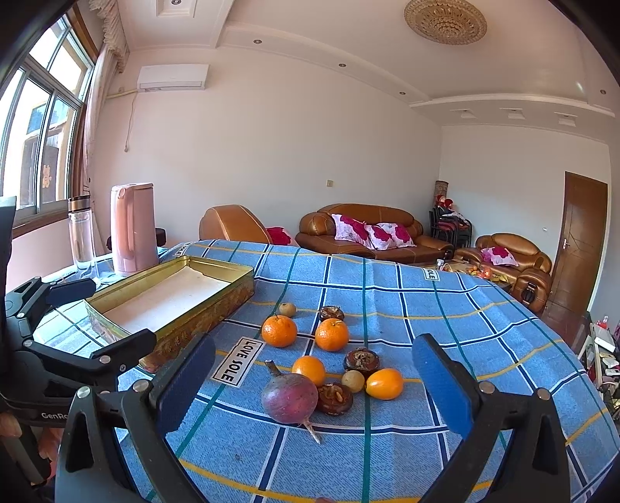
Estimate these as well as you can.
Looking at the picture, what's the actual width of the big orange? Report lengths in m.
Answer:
I'd put it at 0.049 metres.
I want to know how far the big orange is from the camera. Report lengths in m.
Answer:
I'd estimate 0.298 metres.
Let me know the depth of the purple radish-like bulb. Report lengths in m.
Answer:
It's 0.177 metres away.
